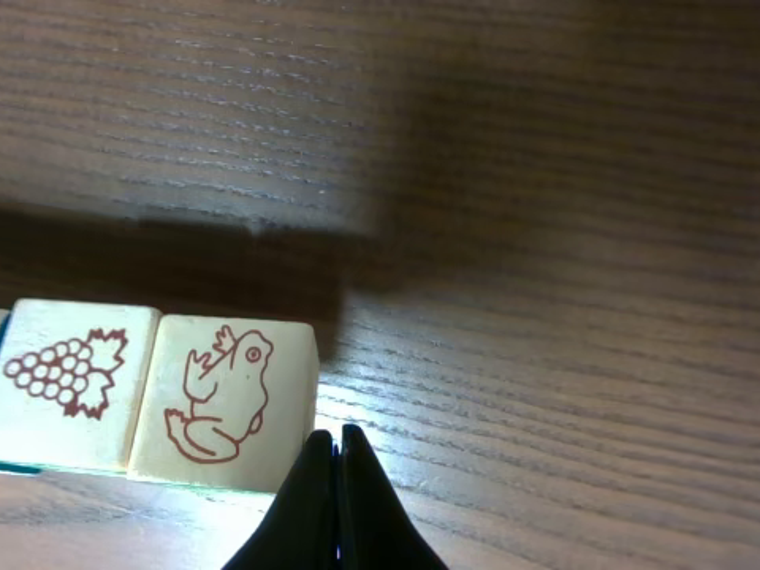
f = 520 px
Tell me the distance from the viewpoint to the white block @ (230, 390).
0.093 metres
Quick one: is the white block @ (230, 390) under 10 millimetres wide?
nope
